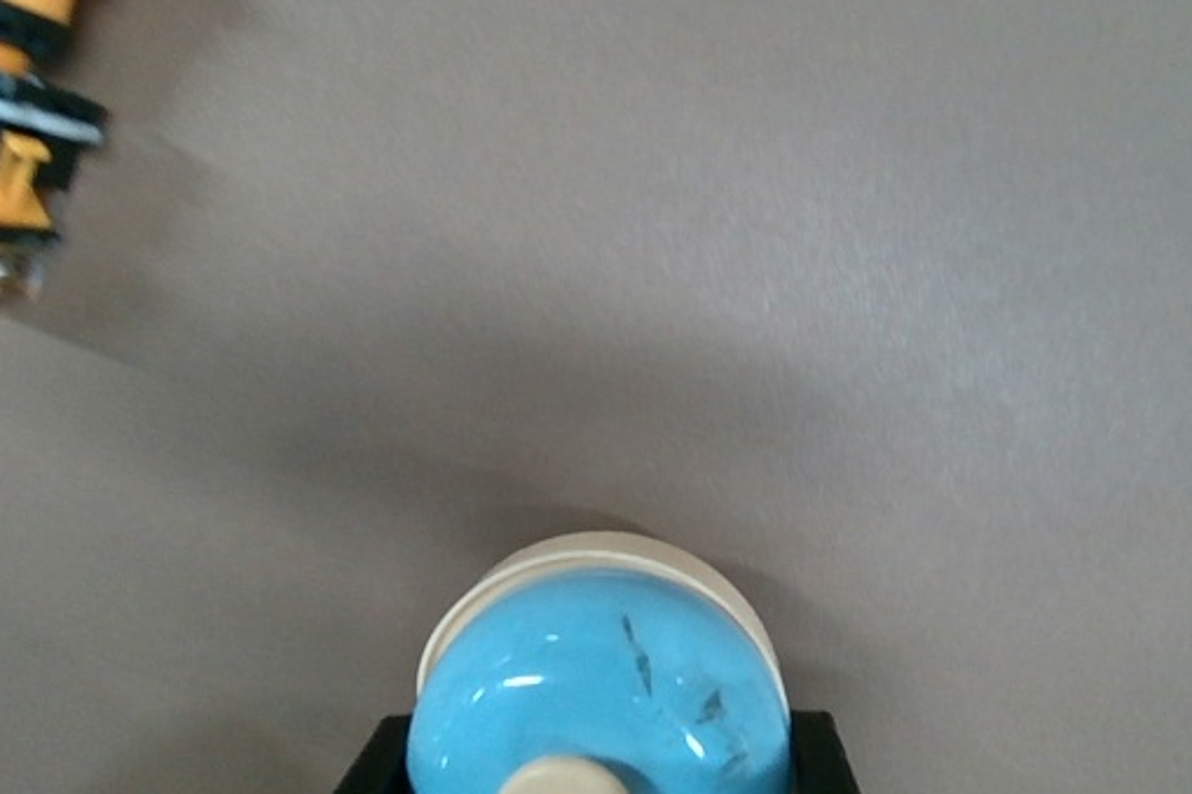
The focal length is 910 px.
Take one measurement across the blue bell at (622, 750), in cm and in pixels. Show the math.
Physical size ≈ 5.5 cm
Endpoints: (408, 750), (788, 750)
Size in the image = 788 − 408 = 380 px
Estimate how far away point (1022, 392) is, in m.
0.173
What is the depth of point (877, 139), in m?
0.170
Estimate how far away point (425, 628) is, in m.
0.180
